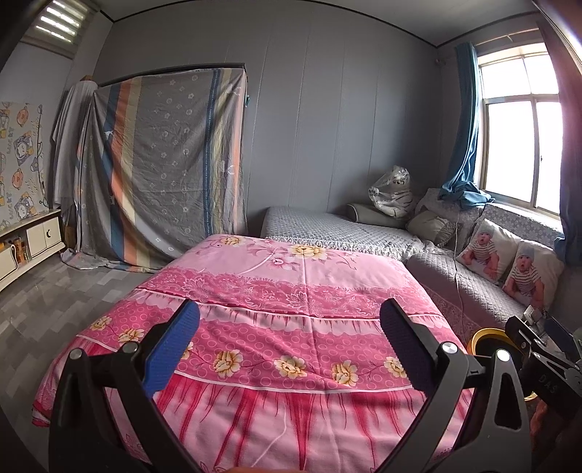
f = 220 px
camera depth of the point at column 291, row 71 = 1.77 metres
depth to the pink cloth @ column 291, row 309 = 0.43 metres
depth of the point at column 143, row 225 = 1.52 metres
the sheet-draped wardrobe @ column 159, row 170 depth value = 1.45 metres
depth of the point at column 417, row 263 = 1.24 metres
